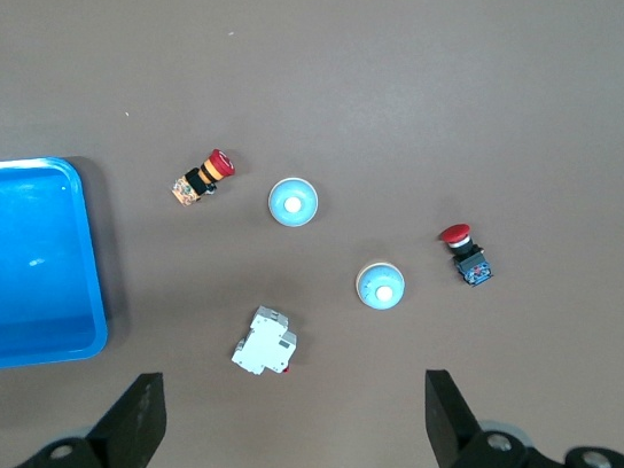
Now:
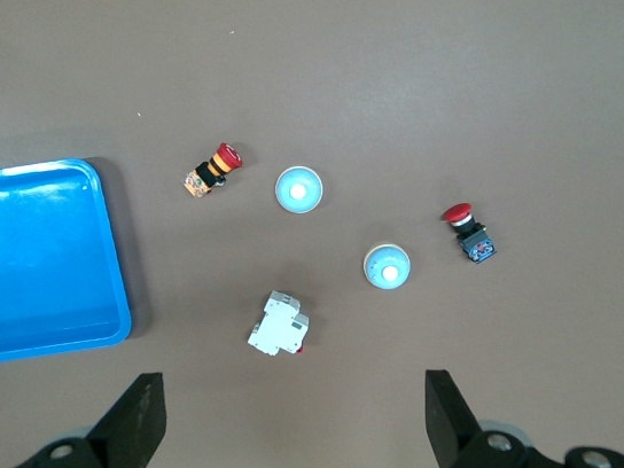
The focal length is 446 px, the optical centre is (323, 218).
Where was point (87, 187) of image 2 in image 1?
[66, 188]
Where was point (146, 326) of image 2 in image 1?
[123, 338]
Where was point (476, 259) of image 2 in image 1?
[472, 282]
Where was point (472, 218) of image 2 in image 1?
[470, 240]
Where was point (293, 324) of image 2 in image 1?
[280, 342]
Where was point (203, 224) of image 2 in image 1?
[190, 233]
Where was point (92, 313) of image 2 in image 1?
[64, 323]
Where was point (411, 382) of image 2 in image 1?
[399, 403]
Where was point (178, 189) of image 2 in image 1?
[165, 195]
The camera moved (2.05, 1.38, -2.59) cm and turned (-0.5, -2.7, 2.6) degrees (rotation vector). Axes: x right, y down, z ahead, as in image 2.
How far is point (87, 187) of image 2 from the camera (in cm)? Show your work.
Same point in image 1: (66, 188)
Lens distortion: small
Without the rotation = (66, 188) rotated by (0.5, 2.7, -2.6) degrees = (92, 196)
Shift in y = 196 − 187 = 9 px, too small to triangulate
Depth ≈ 61.1 cm
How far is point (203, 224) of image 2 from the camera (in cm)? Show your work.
Same point in image 1: (190, 233)
Lens distortion: small
Without the rotation = (190, 233) rotated by (0.5, 2.7, -2.6) degrees = (213, 234)
Shift in x = 213 − 203 = 10 px
Pixels from centre = 213 − 323 = -110 px
Depth = (focal length × move right − pixels from centre × move ahead) ÷ shift = (446 × 2.05 − (-110) × (-2.59)) ÷ 10 = (914.3 − 284.9) ÷ 10 = 629.4 ÷ 10 = 62.9 cm
